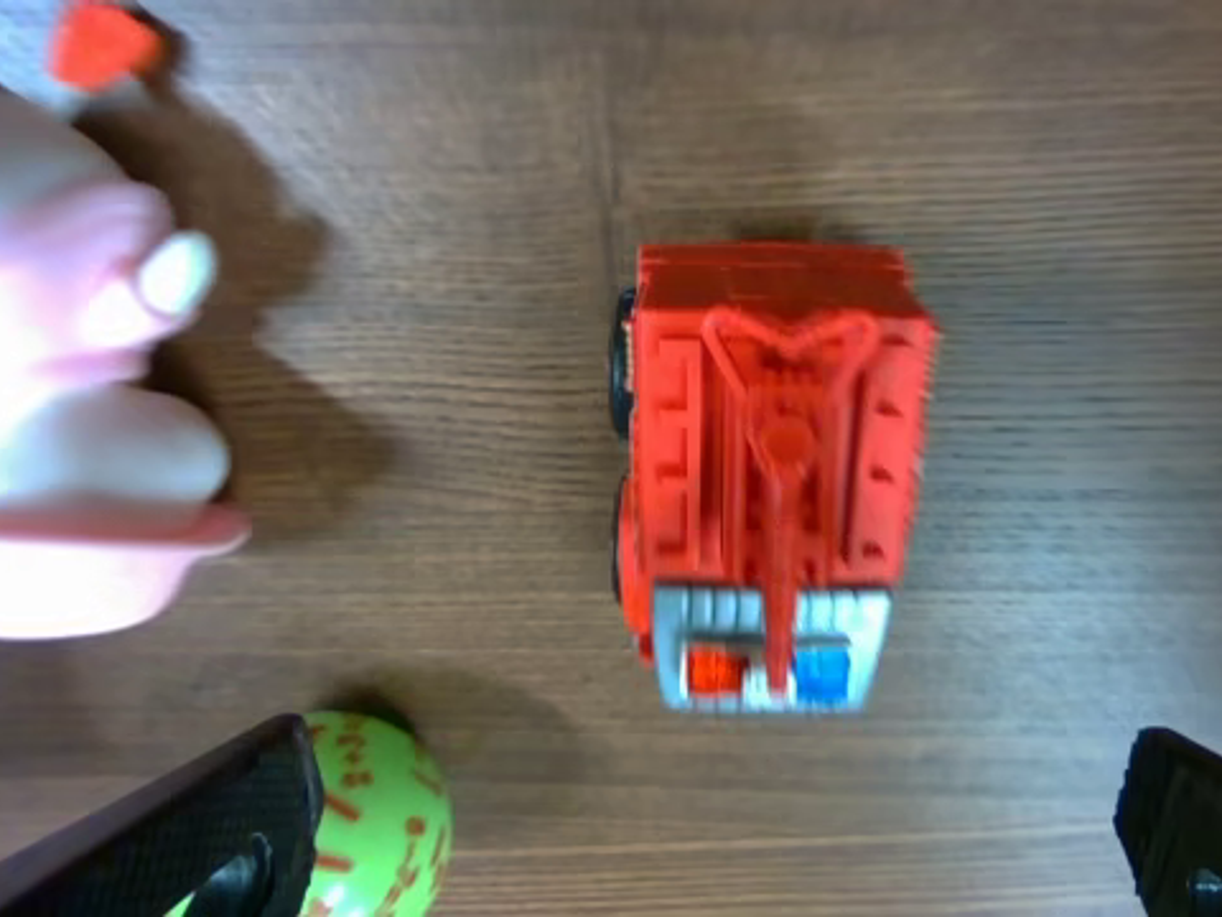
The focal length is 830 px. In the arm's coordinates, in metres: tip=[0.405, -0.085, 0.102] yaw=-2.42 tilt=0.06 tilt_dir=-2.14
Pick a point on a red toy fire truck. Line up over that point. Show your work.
Red toy fire truck: pixel (772, 334)
Spot straight below the gripper: (717, 562)
Offset right in the picture ≈ 0.008 m
Offset up in the picture ≈ 0.039 m
Picture right, in the arm's axes = (cos(yaw), sin(yaw)) = (cos(-2.42), sin(-2.42)) = (-0.751, -0.661)
Picture up, in the arm's axes = (-sin(yaw), cos(yaw)) = (0.661, -0.751)
Move = offset right · picture right + offset up · picture up = 0.008 · (-0.751, -0.661) + 0.039 · (0.661, -0.751) = (0.020, -0.035) m
Goal = tip + move = (0.405, -0.085) + (0.020, -0.035) = (0.425, -0.120) m
Length of the move = √(0.020² + (-0.035)²) = 0.040 m
Lined up already (within 0.02 m)? 0.040 ≥ 0.02, so no
